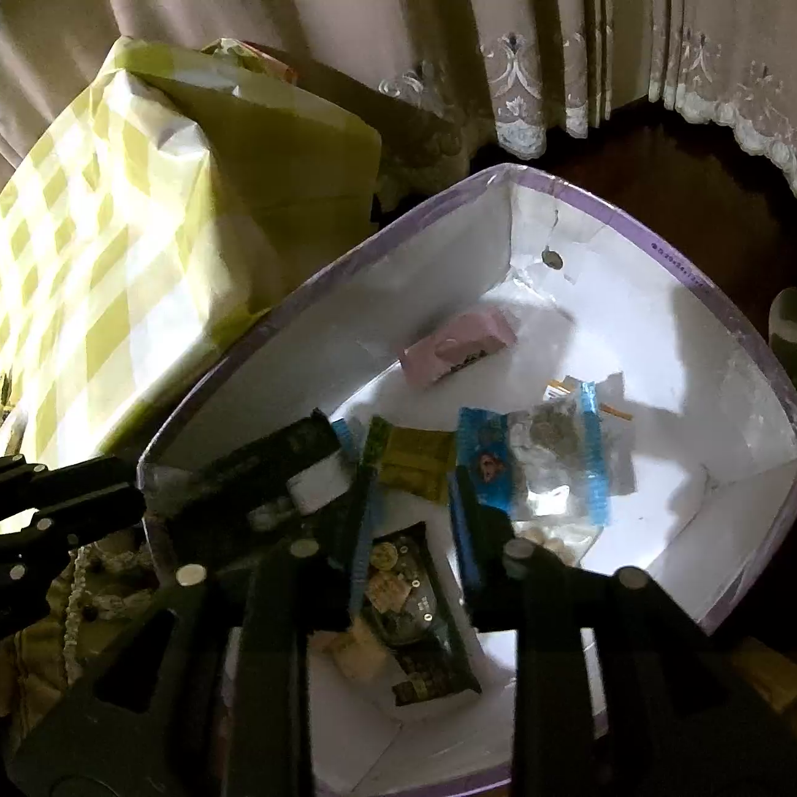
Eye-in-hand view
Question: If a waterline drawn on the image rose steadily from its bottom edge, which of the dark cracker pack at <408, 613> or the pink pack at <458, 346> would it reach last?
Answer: The pink pack.

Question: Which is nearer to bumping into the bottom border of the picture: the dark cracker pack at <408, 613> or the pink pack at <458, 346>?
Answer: The dark cracker pack.

